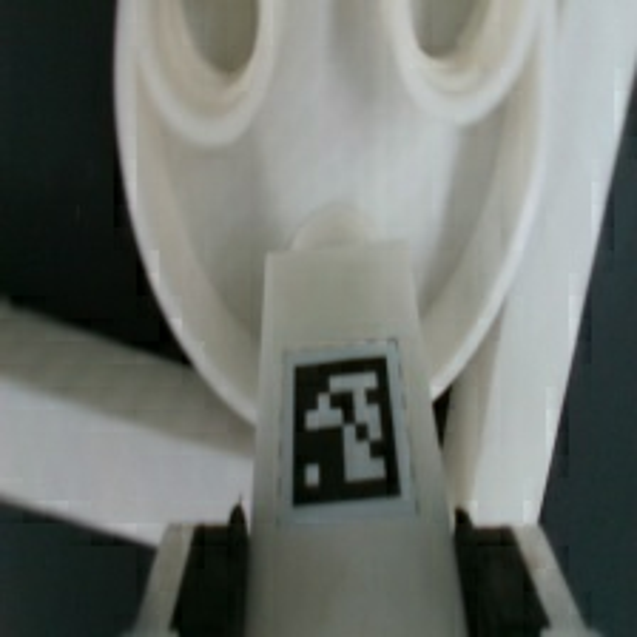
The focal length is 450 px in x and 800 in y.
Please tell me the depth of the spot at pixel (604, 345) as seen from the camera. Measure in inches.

5.9

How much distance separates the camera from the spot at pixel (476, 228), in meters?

0.129

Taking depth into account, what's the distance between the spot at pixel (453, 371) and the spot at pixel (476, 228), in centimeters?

2.4

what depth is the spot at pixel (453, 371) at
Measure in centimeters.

12.5

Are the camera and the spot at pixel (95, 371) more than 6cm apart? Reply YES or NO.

YES

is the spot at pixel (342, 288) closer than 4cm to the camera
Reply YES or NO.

NO

